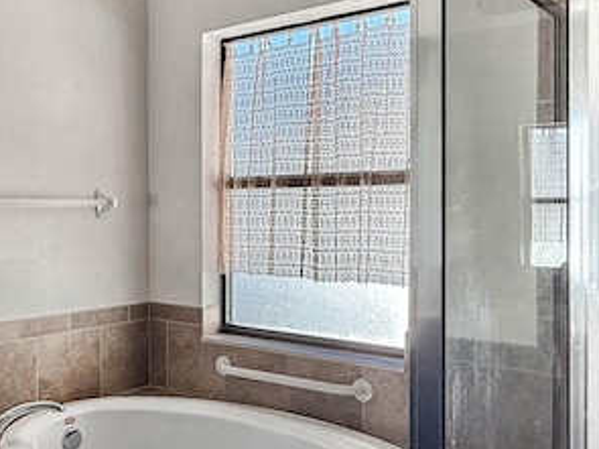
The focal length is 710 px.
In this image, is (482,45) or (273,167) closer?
(482,45)

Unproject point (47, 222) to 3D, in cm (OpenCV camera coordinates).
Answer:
(-93, -1, 252)

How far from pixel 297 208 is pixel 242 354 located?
0.59 m

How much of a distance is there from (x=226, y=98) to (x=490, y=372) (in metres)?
1.78

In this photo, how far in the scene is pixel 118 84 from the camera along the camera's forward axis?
2.84 m

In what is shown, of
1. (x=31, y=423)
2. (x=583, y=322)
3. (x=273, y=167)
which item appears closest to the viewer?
(x=583, y=322)

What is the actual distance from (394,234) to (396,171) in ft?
0.69

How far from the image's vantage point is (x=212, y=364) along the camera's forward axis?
275 cm

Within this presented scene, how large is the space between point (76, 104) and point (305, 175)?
0.92 meters

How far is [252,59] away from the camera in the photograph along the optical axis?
2779mm

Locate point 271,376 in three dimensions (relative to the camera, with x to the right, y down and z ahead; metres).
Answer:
(-0.11, 0.55, 2.53)

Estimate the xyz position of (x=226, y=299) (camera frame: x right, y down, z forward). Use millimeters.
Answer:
(-307, 311, 2879)

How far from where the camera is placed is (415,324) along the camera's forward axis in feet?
4.28

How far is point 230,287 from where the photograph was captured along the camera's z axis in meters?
2.88

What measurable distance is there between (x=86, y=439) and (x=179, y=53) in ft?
5.09

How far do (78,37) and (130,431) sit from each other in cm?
149

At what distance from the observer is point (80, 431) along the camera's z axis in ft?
7.65

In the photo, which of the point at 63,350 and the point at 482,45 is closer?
the point at 482,45

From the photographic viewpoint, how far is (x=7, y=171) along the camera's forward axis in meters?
2.37

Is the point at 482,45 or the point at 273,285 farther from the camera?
the point at 273,285

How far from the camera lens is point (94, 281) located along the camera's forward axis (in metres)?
2.71

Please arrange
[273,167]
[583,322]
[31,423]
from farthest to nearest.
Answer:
[273,167], [31,423], [583,322]

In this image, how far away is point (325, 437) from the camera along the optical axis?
2.22 m
